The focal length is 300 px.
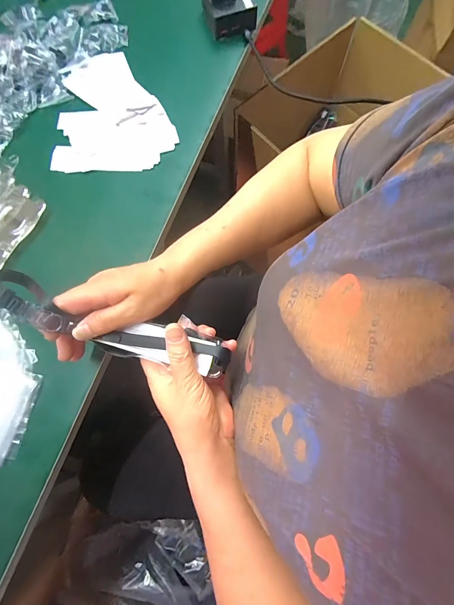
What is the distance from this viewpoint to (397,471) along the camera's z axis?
0.482ft

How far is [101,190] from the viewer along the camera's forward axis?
459mm

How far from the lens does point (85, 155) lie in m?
0.457

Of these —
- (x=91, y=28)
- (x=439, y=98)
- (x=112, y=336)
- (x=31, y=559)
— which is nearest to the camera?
(x=439, y=98)

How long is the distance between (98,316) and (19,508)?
0.528 metres

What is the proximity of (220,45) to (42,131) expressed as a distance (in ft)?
1.040

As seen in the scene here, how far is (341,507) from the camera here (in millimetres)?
171

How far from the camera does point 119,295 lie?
0.965ft

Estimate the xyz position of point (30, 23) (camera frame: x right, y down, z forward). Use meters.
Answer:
(-0.329, -0.465, 0.523)

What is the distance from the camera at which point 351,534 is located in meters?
0.162

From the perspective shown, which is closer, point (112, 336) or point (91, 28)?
point (112, 336)

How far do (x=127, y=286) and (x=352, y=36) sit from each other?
32.81 inches

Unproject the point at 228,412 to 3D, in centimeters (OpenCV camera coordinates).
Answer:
(0.1, 11.4, 30.7)

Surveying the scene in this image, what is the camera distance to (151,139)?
45.9cm

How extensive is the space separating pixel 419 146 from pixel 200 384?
0.796 feet

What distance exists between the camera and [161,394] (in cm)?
29.6

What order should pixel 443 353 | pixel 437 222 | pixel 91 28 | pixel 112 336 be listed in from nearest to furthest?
pixel 443 353 → pixel 437 222 → pixel 112 336 → pixel 91 28

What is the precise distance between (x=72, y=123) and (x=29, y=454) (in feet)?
2.024

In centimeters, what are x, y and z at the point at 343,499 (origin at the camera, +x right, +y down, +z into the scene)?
(6.7, 11.4, 17.1)

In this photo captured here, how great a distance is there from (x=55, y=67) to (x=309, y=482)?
0.645m

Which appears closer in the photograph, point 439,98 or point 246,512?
point 439,98

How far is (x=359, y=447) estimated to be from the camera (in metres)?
0.168

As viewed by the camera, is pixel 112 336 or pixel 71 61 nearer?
pixel 112 336
